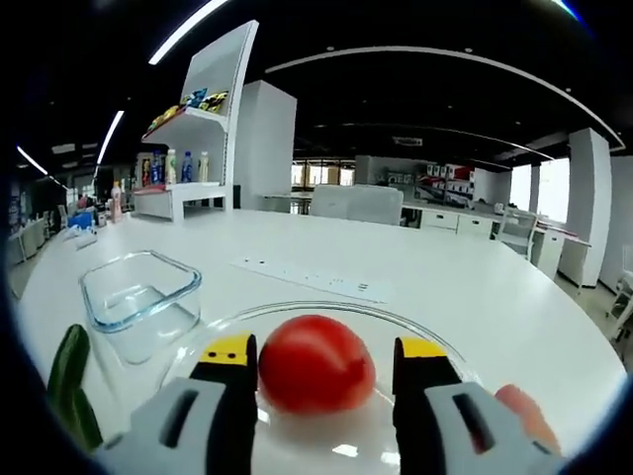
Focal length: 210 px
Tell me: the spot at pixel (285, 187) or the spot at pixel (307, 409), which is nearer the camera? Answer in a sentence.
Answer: The nearer to the camera, of the spot at pixel (285, 187) and the spot at pixel (307, 409), is the spot at pixel (307, 409).
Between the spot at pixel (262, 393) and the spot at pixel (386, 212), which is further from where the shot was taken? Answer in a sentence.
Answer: Of the pair the spot at pixel (386, 212) and the spot at pixel (262, 393), the one farther out is the spot at pixel (386, 212).
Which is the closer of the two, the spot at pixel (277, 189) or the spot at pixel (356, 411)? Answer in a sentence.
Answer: Comparing how far the spot at pixel (277, 189) and the spot at pixel (356, 411) are from the camera, the nearer is the spot at pixel (356, 411).
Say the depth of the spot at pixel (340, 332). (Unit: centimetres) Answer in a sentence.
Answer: The range from the camera to the spot at pixel (340, 332) is 10.7 centimeters.
